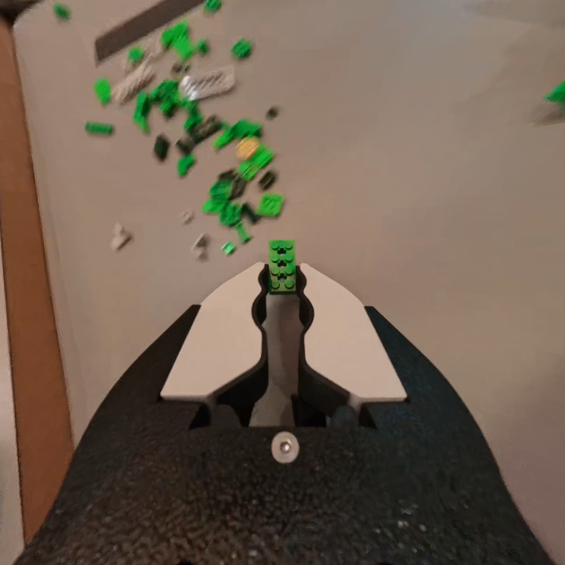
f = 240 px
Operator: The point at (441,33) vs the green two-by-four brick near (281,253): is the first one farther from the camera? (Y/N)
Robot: Y
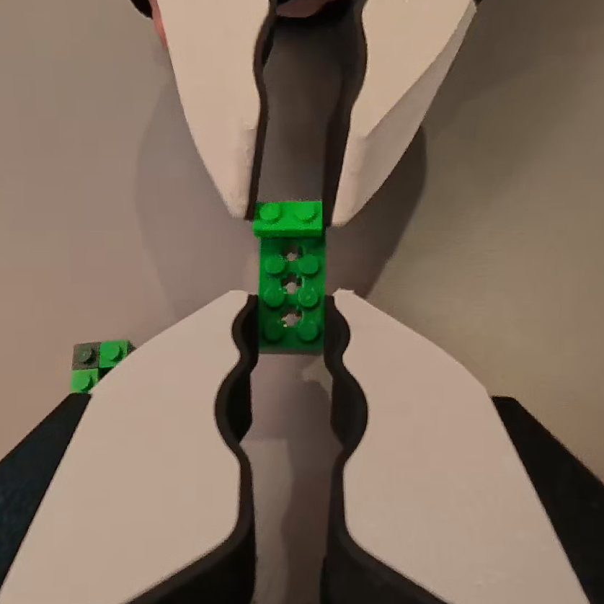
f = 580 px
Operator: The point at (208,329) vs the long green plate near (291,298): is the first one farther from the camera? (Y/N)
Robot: N
